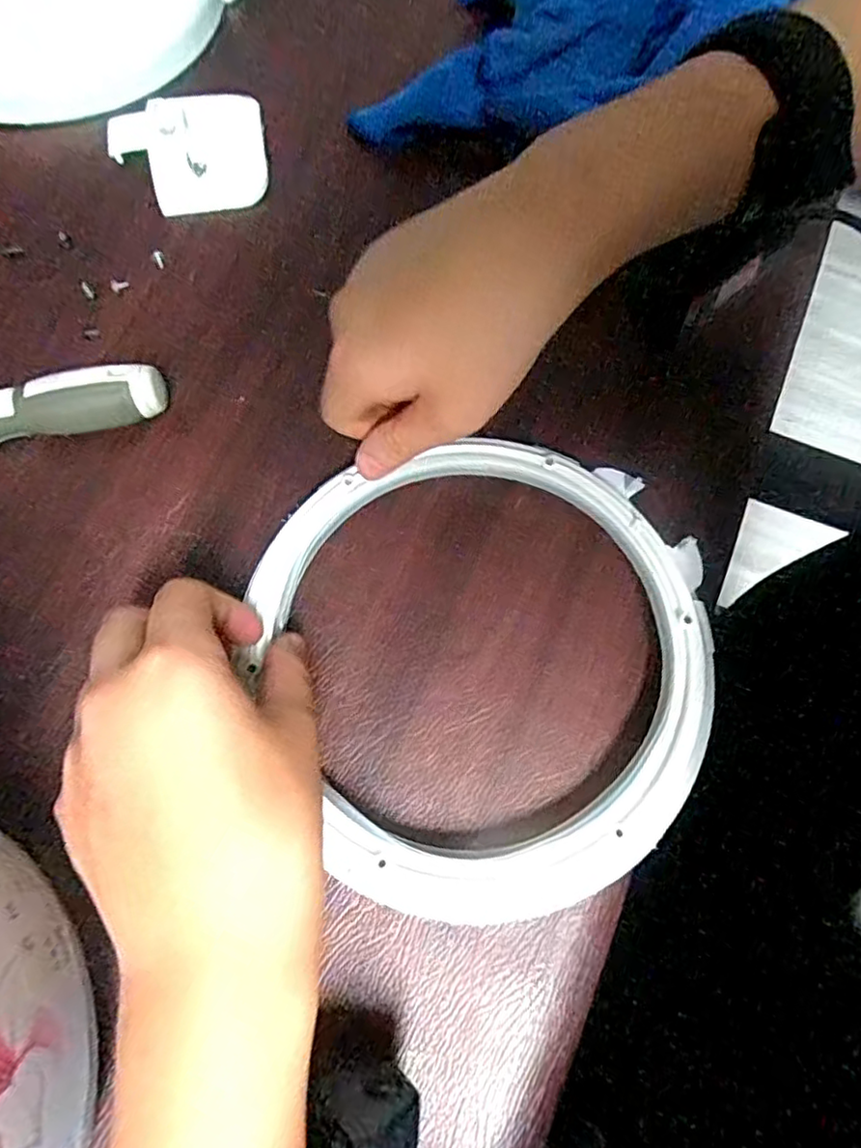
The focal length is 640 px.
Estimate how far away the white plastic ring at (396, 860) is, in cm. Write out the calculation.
Endpoints: (475, 439), (478, 928)
Real span ~ 20.7 cm
Span in pixels = sqrt((478 - 475)**2 + (928 - 439)**2) = 489 px
Distance = focal length * real span / span in pixels = 640 * 20.7 / 489 = 27.1 cm
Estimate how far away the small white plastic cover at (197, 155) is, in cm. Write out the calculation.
Endpoints: (107, 153), (267, 154)
Real span ~ 8.6 cm
Span in pixels = sqrt((267 - 107)**2 + (154 - 153)**2) = 160 px
Distance = focal length * real span / span in pixels = 640 * 8.6 / 160 = 34.4 cm
